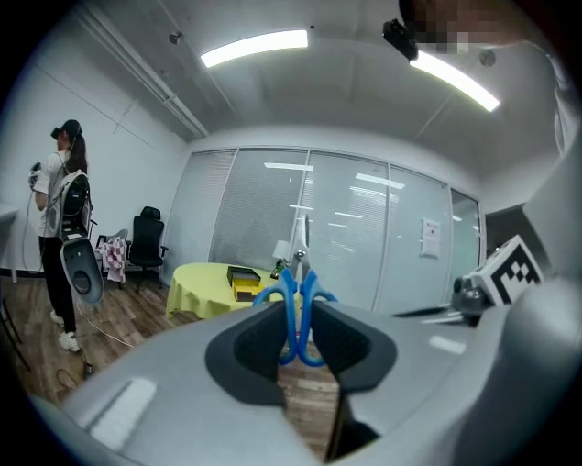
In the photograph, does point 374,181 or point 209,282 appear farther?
point 374,181

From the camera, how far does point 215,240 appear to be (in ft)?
5.717

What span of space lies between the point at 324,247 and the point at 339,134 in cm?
162.8

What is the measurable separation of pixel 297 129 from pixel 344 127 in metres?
0.702

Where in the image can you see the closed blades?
[301, 239]

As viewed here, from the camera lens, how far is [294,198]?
1.657 meters

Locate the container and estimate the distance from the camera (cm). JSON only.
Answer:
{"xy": [241, 282], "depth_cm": 87.7}

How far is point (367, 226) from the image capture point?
1487 millimetres

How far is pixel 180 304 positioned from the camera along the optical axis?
0.591 m

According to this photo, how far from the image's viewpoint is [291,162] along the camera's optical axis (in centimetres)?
173.1

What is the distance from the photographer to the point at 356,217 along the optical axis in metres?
1.518

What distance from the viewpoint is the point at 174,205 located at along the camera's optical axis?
1.954 meters

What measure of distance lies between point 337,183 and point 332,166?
10.19 inches

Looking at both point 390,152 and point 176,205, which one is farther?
point 176,205

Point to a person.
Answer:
(51,202)

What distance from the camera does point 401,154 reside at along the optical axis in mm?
1514

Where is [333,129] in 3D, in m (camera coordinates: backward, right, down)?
(-1.706, 0.614, -1.521)

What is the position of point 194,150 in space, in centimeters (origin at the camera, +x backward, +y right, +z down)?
(-203.0, -177.4, -150.5)

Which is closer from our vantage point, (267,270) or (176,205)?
(267,270)

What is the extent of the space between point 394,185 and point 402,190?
0.131 m
